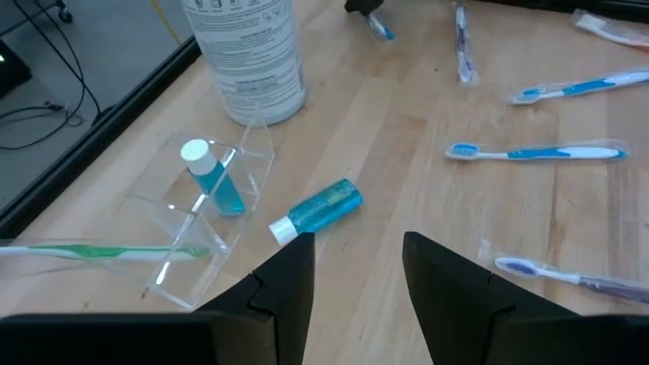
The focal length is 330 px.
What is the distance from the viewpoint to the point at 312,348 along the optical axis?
25.9cm

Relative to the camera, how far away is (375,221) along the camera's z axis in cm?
31.6

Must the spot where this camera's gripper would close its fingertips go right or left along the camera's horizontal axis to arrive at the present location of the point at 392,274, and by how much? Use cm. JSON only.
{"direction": "right", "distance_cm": 4.7}

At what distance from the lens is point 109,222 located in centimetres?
33.7

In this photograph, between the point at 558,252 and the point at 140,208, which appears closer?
the point at 558,252

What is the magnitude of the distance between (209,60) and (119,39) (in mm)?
2297

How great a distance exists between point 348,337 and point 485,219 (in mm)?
167

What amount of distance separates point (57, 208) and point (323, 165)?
292mm

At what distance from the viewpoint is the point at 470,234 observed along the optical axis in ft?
0.992

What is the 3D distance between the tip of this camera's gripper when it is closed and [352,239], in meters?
0.201

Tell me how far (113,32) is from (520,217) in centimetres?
264.5

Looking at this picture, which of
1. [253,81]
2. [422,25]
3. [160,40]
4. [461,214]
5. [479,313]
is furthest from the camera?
[160,40]

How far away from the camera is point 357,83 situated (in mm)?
428

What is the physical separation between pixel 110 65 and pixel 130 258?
86.69 inches

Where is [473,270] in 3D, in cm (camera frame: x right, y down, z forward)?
(3.4, 2.0, 7.7)

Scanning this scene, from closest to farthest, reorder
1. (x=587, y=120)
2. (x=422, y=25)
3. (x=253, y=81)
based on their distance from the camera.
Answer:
(x=253, y=81) < (x=587, y=120) < (x=422, y=25)

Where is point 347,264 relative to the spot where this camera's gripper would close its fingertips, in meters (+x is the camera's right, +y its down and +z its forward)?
(0.008, 0.051, 0.185)

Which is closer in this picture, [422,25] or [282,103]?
[282,103]

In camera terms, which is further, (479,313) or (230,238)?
(230,238)

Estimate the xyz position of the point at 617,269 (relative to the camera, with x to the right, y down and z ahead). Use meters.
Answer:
(0.246, 0.071, 0.276)

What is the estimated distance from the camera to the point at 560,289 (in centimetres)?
26.9

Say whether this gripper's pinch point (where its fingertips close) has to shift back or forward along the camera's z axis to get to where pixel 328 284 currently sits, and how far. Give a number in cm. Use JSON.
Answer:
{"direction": "forward", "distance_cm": 17.7}

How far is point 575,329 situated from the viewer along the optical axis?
0.134ft

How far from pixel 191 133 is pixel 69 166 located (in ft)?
0.437

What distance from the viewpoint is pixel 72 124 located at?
1.682m

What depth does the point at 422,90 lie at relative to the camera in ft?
1.353

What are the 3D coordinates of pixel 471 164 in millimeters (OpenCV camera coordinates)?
(152, -22, 345)
